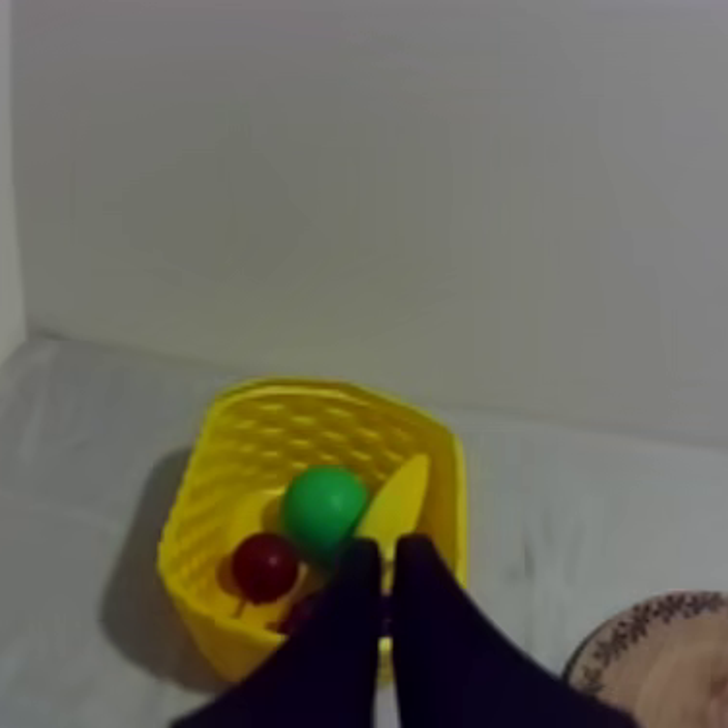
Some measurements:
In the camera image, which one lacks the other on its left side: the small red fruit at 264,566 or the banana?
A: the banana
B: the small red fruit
B
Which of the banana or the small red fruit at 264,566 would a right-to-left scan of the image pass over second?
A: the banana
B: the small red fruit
B
